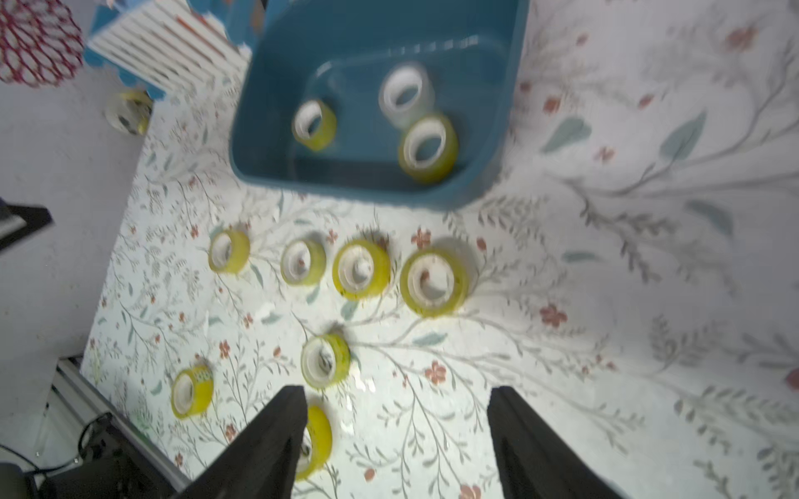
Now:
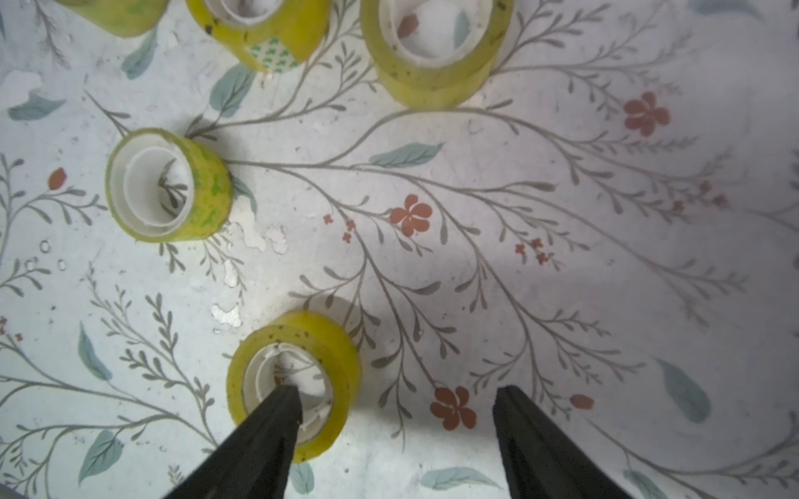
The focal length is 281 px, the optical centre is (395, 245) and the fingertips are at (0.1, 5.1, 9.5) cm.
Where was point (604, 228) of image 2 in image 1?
[543, 382]
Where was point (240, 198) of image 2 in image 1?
[353, 362]
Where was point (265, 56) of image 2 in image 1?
[364, 298]
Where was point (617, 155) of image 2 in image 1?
[541, 339]
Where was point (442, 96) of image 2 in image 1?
[439, 317]
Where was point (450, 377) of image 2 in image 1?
[468, 477]
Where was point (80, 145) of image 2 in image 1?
[286, 335]
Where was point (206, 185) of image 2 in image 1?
[339, 359]
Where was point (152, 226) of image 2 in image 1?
[317, 380]
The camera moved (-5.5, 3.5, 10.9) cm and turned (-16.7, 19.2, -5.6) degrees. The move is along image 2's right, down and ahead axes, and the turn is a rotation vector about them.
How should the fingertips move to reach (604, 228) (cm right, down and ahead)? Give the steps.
Match in image 1: (543, 382)
Lens distortion: small
Without the rotation = (543, 382) rotated by (16.7, -19.2, 5.6) degrees = (422, 290)
Parallax in x = 422 - 604 = -182 px
Pixels from centre = 422 - 395 = 27 px
Depth = (focal length · move right - pixels from centre · move ahead) / parallax = (281 · (-5.5) - 27 · 10.9) / (-182) = (-1545.5 - 294.3) / (-182) = -1839.8 / (-182) = 10.1 cm
Right of the camera = (x - centre x) · depth / focal length = (604 - 395) · 10.1 / 281 = 7.5 cm
Down from the camera = (y - centre y) · depth / focal length = (228 - 245) · 10.1 / 281 = -0.6 cm
Offset = (right, down, depth) - fingertips = (7.5, -0.6, 10.1) - (0.1, 5.1, 9.5) = (7.4, -5.7, 0.6) cm
Would closing now pinch that exact spot? no
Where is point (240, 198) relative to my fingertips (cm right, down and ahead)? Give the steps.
Match in image 1: (353, 362)
Lens distortion: small, but non-square pixels can throw off triangulation
Depth ≈ 11.9 cm
Right of the camera ≈ -6.6 cm
Down from the camera ≈ -1.8 cm
Offset = (right, down, depth) - fingertips = (-6.6, -1.8, 11.9) - (0.1, 5.1, 9.5) = (-6.7, -6.9, 2.4) cm
Would closing now pinch that exact spot? no
